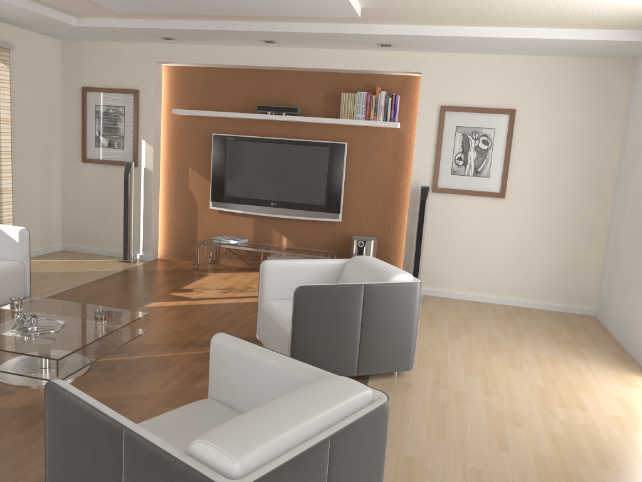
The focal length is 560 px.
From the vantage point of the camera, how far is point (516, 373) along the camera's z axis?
3949mm

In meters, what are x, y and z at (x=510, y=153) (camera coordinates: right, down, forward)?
(1.90, -0.88, 5.59)

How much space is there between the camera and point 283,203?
6381 millimetres

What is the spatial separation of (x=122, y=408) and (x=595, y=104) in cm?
494

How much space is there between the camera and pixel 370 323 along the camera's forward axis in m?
3.53

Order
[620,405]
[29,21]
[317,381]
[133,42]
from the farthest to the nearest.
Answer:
[133,42] > [29,21] > [620,405] > [317,381]

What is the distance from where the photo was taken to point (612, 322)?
16.7 feet

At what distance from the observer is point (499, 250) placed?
5767 millimetres

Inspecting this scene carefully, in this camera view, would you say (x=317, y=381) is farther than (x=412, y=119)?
No

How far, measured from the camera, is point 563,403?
3.50 metres

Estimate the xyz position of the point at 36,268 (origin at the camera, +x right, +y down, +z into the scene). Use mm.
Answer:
(-3042, 291, 5936)

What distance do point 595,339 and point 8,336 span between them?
453 cm

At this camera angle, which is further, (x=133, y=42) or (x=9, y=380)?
(x=133, y=42)

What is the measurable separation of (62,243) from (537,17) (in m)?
5.84

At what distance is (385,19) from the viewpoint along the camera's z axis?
4.75 metres

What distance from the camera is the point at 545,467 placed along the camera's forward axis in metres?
2.74

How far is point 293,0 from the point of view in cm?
402

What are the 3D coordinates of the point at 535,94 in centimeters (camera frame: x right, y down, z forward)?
(211, -144, 548)

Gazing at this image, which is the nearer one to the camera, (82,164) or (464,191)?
(464,191)

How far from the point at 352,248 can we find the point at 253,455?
15.5 ft

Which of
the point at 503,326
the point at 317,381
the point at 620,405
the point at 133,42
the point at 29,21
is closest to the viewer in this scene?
the point at 317,381

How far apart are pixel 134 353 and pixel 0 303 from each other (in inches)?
54.6

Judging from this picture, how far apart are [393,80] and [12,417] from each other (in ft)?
15.5
